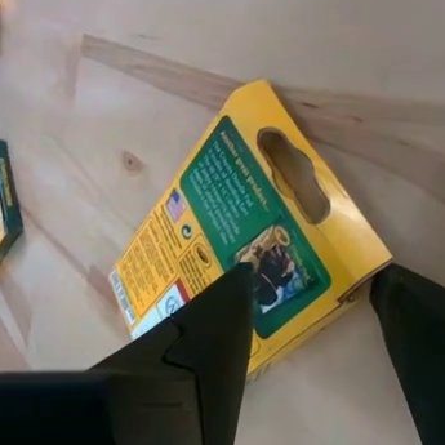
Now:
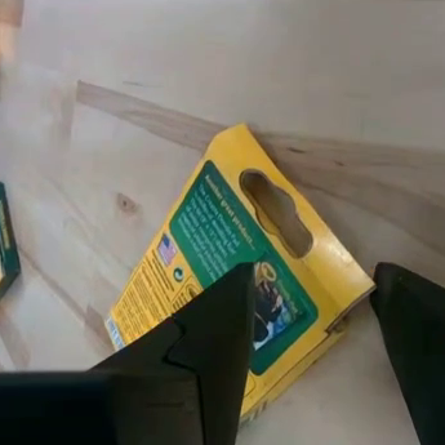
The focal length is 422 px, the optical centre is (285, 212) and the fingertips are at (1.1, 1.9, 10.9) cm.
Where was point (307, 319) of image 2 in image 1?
[319, 286]
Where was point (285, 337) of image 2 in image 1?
[295, 303]
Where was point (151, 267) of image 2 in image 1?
[159, 222]
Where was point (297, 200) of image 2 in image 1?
[315, 163]
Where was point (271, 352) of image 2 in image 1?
[279, 317]
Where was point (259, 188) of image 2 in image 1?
[277, 148]
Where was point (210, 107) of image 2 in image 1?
[216, 59]
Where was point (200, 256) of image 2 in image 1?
[211, 214]
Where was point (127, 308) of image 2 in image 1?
[132, 263]
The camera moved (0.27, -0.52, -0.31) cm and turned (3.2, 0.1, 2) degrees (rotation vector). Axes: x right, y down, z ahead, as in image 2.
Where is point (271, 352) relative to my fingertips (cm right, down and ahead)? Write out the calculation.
In image 1: (279, 317)
Lens distortion: small
Without the rotation = (279, 317) rotated by (-3.2, -0.1, -2) degrees = (282, 343)
Parallax in x = 282 − 271 = 11 px
Pixels from centre = 282 − 285 = -3 px
Depth = (focal length × move right − pixels from centre × move ahead) ÷ parallax = (422 × 0.27 − (-3) × (-0.31)) ÷ 11 = (113.94 − 0.93) ÷ 11 = 113.01 ÷ 11 = 10.3 cm
Right of the camera = (x − centre x) × depth ÷ focal length = (271 − 285) × 10.3 ÷ 422 = -0.3 cm
Down from the camera = (y − centre y) × depth ÷ focal length = (352 − 212) × 10.3 ÷ 422 = 3.4 cm
Offset = (right, down, depth) − fingertips = (-0.3, 3.4, 10.3) − (1.1, 1.9, 10.9) = (-1.4, 1.5, -0.6) cm
Would closing now pinch that exact spot? maybe
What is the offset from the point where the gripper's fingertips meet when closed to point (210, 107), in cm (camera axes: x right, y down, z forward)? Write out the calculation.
In image 1: (216, 59)
Lens distortion: small
Without the rotation = (216, 59) rotated by (-3.2, -0.1, -2) degrees = (212, 88)
Parallax in y = 88 − 107 = -19 px
Pixels from centre = 88 − 212 = -124 px
Depth = (focal length × move down − pixels from centre × move ahead) ÷ parallax = (422 × (-0.52) − (-124) × (-0.31)) ÷ (-19) = (-219.44 − 38.44) ÷ (-19) = -257.88 ÷ (-19) = 13.6 cm
Right of the camera = (x − centre x) × depth ÷ focal length = (210 − 285) × 13.6 ÷ 422 = -2.4 cm
Down from the camera = (y − centre y) × depth ÷ focal length = (107 − 212) × 13.6 ÷ 422 = -3.4 cm
Offset = (right, down, depth) − fingertips = (-2.4, -3.4, 13.6) − (1.1, 1.9, 10.9) = (-3.5, -5.3, 2.7) cm
Would closing now pinch that exact spot? no
